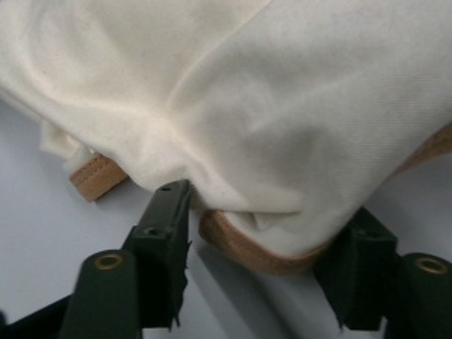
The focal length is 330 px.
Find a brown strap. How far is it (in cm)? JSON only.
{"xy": [102, 174], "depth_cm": 11.5}
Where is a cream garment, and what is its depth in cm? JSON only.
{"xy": [275, 100], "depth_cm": 8.3}
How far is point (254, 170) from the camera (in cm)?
9.3
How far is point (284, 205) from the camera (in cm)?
7.8
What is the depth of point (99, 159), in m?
0.113
